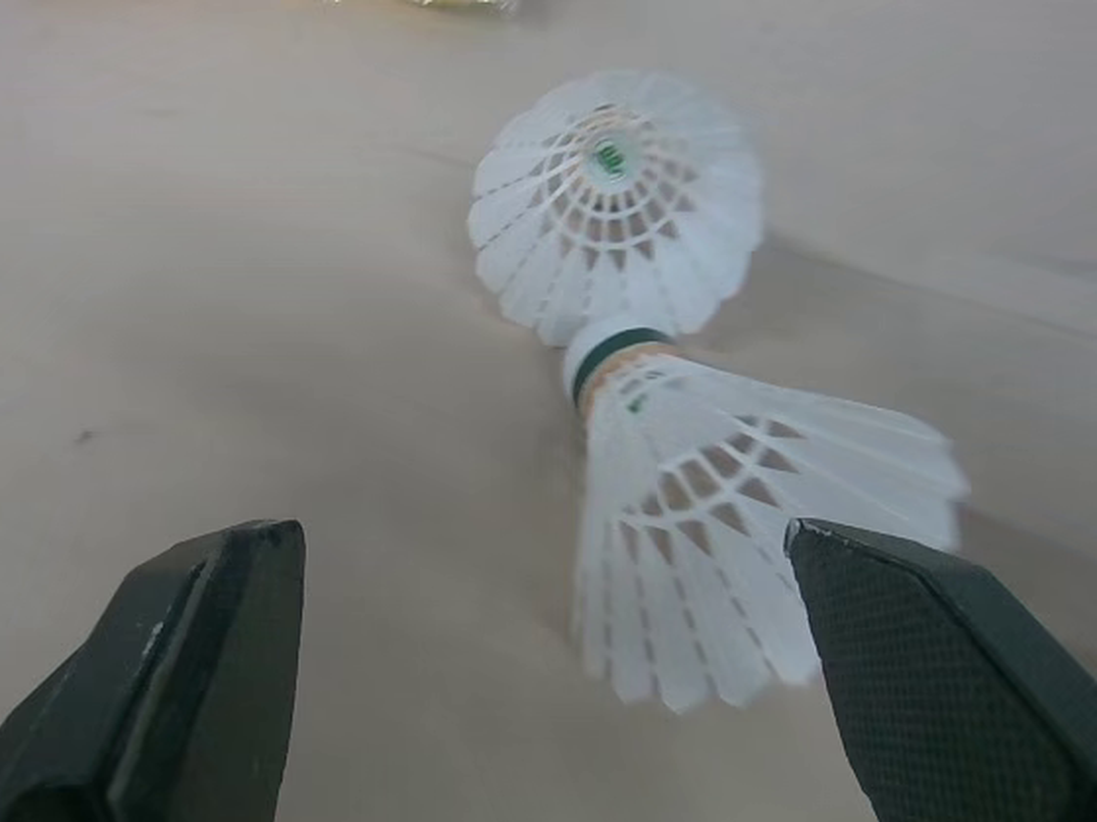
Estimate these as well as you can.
Is the white shuttlecock at (619, 191) more than 5 cm in width? Answer yes or no.
=> Yes
I want to know how far the white shuttlecock at (619, 191) is from the camera.
=> 18.8 cm
